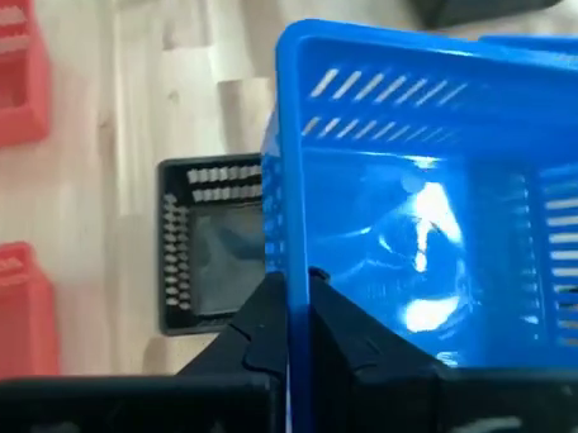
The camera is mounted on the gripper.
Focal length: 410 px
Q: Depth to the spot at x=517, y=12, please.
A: 40.0 centimeters
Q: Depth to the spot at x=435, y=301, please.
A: 18.7 centimeters
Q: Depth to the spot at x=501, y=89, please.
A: 14.7 centimeters
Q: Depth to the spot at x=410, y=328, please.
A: 18.1 centimeters
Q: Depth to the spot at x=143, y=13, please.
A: 37.0 centimeters
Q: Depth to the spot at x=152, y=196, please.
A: 31.0 centimeters
